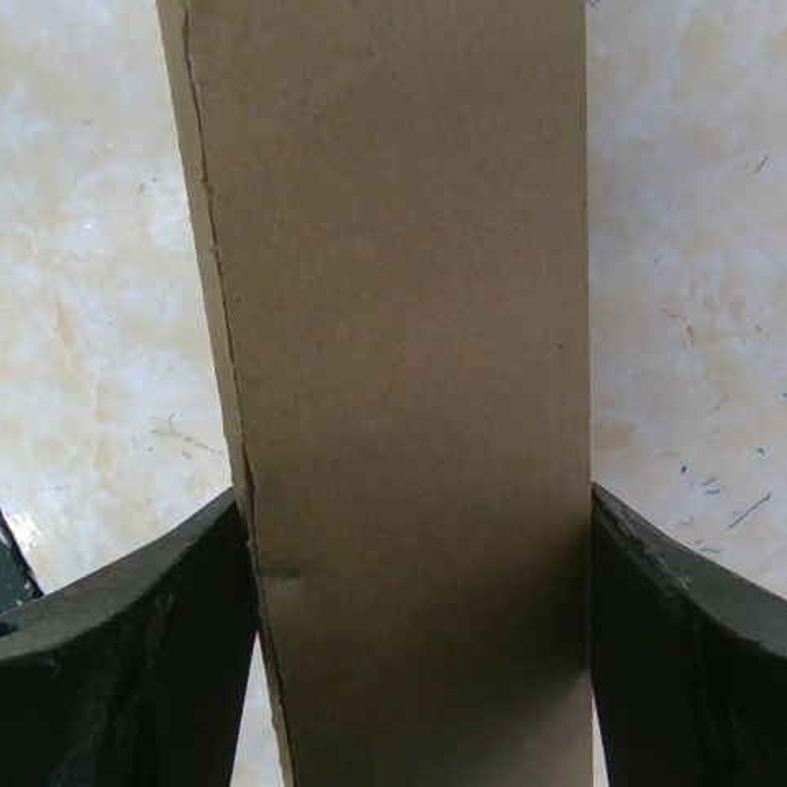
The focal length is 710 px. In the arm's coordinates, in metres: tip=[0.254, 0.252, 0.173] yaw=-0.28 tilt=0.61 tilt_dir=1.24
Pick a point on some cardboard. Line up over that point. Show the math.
Cardboard: at (379, 115)
Where the gripper would land: (426, 495)
Offset right in the image: about -0.008 m
Offset up in the image: about 0.072 m
Image right, in the arm's axes = (cos(yaw), sin(yaw)) = (cos(-0.28), sin(-0.28)) = (0.961, -0.276)
Image up, in the arm's axes = (-sin(yaw), cos(yaw)) = (0.276, 0.961)
Move = offset right * image right + offset up * image up = -0.008 * (0.961, -0.276) + 0.072 * (0.276, 0.961) = (0.012, 0.071) m
New position = tip + move = (0.254, 0.252) + (0.012, 0.071) = (0.266, 0.323) m
Distance to move = sqrt(0.012^2 + 0.071^2) = 0.072 m
Lined up before the move (within 0.02 m)? 0.072 >= 0.02, so no
